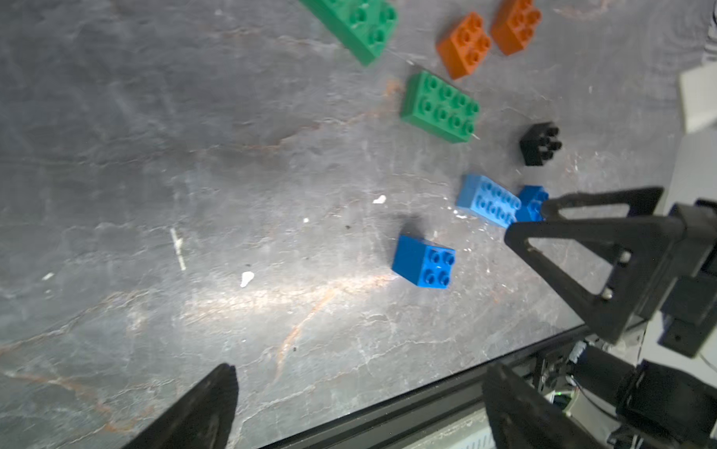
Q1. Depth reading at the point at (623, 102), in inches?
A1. 14.5

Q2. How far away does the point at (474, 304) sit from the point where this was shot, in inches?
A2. 11.8

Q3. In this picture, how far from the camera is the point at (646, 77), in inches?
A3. 15.2

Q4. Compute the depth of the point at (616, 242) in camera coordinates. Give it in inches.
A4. 5.5

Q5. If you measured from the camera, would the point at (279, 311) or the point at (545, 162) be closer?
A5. point at (279, 311)

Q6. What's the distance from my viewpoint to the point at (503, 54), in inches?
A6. 10.0

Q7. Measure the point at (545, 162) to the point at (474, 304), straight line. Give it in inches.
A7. 6.4

